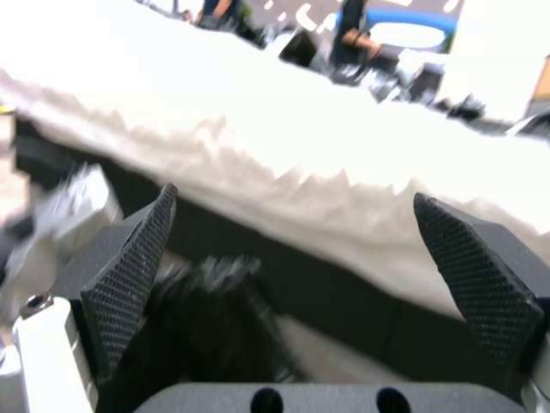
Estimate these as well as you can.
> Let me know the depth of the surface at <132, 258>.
87 millimeters from the camera.
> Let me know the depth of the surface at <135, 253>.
88 millimeters from the camera.
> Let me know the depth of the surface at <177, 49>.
529 millimeters from the camera.
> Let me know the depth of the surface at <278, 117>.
475 millimeters from the camera.
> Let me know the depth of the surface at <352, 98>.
468 millimeters from the camera.
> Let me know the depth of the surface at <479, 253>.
86 millimeters from the camera.
